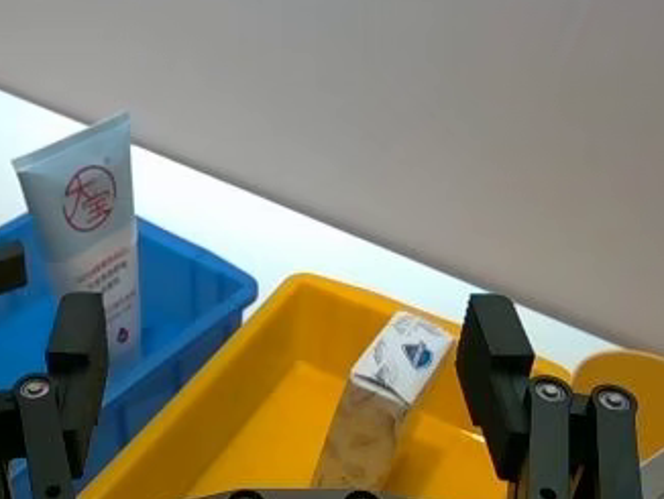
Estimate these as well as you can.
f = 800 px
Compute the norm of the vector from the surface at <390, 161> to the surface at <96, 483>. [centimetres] 35.0 cm
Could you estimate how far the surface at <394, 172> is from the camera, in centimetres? 64.1 cm
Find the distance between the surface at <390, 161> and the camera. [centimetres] 63.9 cm
